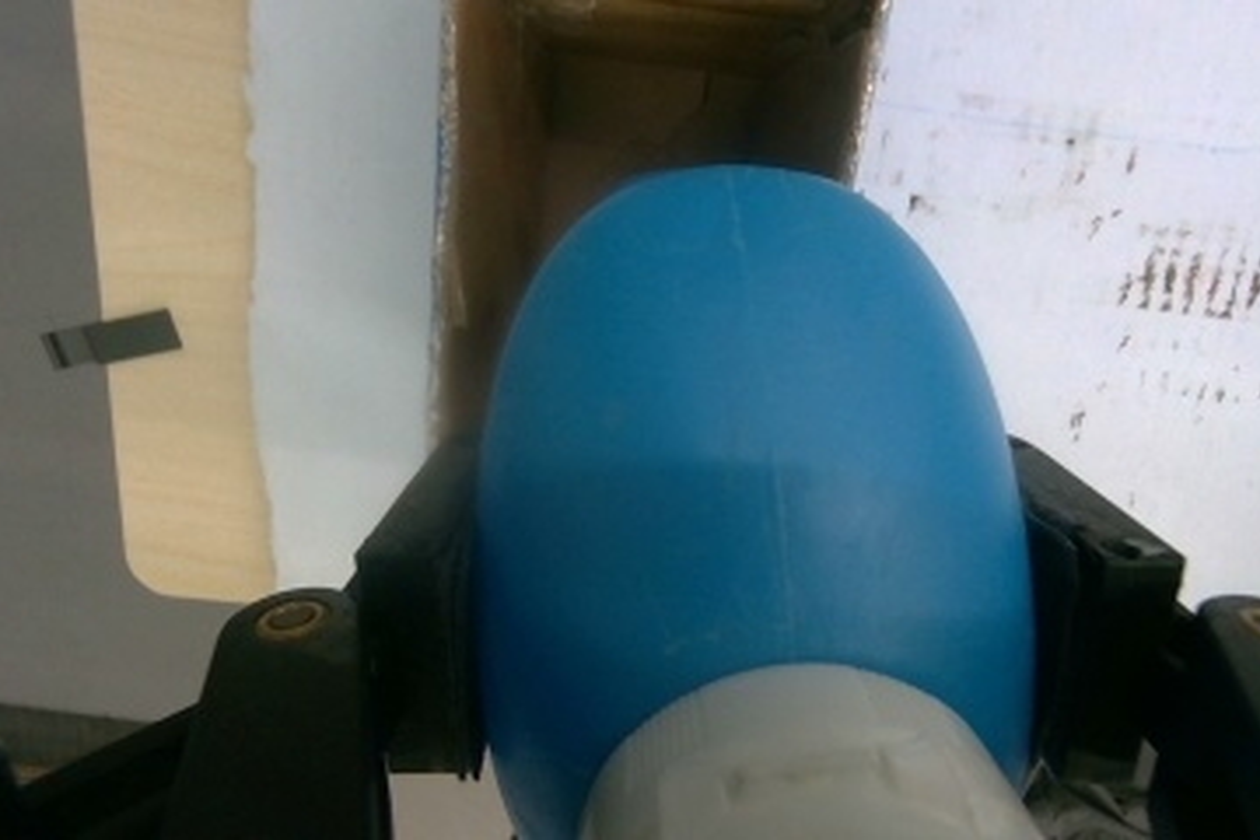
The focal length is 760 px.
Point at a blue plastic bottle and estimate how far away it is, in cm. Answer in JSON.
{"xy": [750, 512], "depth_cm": 6.8}
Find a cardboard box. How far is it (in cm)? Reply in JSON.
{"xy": [607, 92], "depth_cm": 33.7}
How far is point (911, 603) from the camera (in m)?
0.07
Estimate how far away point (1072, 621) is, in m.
0.08
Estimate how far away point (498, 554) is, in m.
0.07
